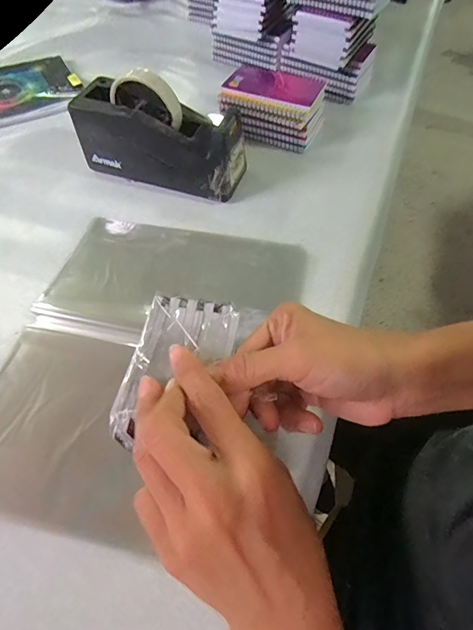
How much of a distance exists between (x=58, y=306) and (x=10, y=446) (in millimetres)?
139

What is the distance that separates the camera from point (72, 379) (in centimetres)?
35.3

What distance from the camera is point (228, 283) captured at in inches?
16.71

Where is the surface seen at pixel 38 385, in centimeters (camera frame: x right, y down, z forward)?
(-17.8, 6.3, 35.3)

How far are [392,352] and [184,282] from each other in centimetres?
26.2

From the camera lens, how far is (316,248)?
0.453 metres

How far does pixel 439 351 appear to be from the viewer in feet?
0.695

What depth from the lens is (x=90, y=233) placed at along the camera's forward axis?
45.8cm

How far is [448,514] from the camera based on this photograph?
349 mm

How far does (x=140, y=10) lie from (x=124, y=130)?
534mm

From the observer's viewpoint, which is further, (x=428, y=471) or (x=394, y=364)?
(x=428, y=471)

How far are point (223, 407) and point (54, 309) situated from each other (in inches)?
10.83

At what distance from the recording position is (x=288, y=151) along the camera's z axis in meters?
0.552

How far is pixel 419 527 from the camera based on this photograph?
1.193ft

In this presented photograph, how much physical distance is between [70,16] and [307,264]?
0.735 m

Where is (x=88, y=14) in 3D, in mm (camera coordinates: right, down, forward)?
(-289, -588, 759)

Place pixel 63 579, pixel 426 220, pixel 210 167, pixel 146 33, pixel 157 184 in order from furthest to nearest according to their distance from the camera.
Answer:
pixel 426 220, pixel 146 33, pixel 157 184, pixel 210 167, pixel 63 579

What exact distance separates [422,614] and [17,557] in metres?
0.358

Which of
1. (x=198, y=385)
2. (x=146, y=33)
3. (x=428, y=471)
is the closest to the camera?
(x=198, y=385)

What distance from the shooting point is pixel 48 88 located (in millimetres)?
616

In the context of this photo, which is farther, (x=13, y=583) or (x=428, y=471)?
(x=428, y=471)

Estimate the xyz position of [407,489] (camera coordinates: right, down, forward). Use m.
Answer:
(0.172, 0.175, 0.390)
